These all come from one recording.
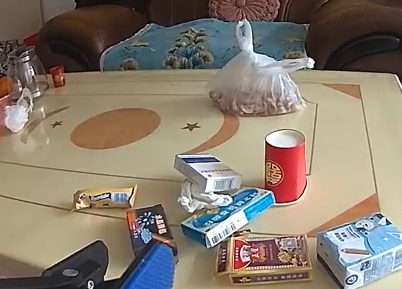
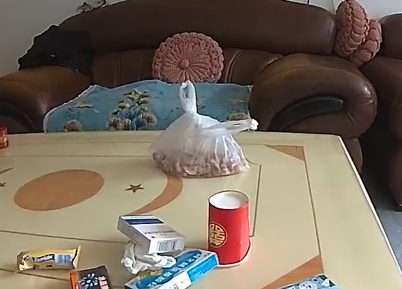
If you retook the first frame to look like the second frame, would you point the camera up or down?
Up.
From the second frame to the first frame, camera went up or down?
Down.
